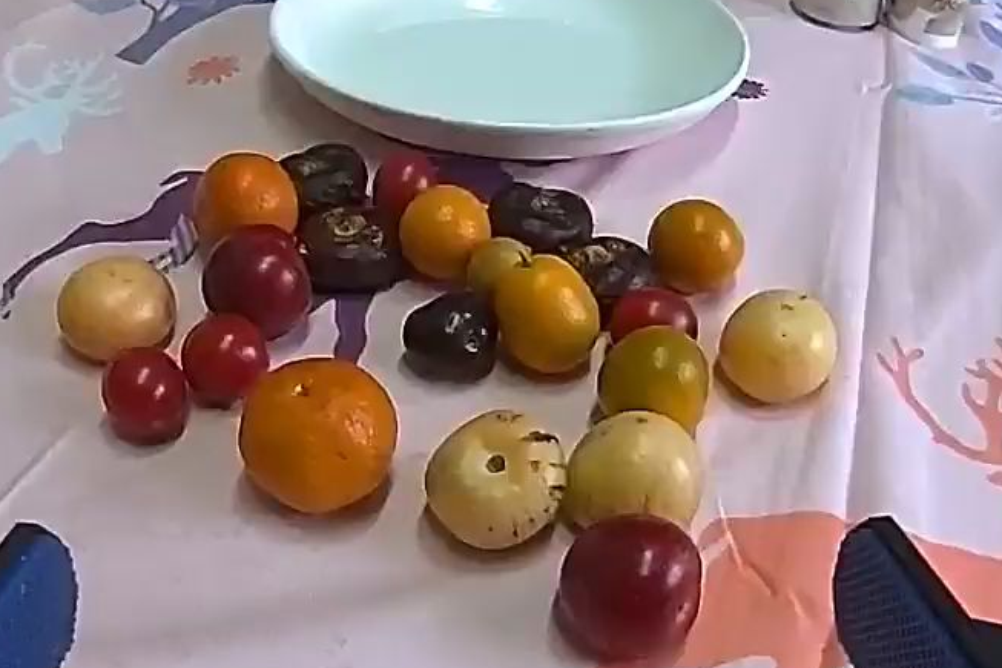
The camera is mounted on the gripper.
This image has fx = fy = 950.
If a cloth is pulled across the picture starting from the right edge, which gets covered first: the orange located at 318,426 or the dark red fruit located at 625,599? The dark red fruit.
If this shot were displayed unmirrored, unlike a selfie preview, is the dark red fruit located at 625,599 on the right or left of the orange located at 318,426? Right.
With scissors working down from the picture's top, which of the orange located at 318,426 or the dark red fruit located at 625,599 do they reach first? The orange.
